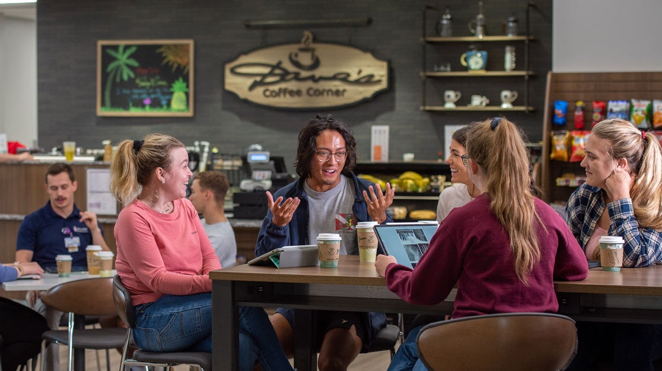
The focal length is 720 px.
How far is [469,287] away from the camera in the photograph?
206 cm

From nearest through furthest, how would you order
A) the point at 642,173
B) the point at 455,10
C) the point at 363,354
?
the point at 642,173 < the point at 363,354 < the point at 455,10

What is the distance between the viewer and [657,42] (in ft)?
18.7

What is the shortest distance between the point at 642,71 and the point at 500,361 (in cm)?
451

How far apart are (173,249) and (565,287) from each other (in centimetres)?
144

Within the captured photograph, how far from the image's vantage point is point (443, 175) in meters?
6.80

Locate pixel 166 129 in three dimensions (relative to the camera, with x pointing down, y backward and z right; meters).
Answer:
(-0.65, -8.29, -1.89)

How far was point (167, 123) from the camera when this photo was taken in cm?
827

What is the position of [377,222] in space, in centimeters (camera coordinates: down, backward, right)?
(16, -300, 19)

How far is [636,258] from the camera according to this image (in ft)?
8.43

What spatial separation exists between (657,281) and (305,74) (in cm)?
604

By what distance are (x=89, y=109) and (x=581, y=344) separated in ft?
23.5

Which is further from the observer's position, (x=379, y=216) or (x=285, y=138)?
(x=285, y=138)

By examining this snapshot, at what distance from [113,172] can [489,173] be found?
59.5 inches

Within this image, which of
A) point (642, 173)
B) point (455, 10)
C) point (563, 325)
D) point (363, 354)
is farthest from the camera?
point (455, 10)

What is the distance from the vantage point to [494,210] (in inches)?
80.3

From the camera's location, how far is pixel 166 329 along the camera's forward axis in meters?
2.60

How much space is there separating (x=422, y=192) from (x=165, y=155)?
159 inches

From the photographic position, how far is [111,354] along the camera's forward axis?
16.5ft

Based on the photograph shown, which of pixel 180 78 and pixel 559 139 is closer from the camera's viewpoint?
pixel 559 139

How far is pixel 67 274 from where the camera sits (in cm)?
356

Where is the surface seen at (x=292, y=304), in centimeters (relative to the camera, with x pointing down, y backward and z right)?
(40, -243, -13)

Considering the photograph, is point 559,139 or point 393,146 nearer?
point 559,139
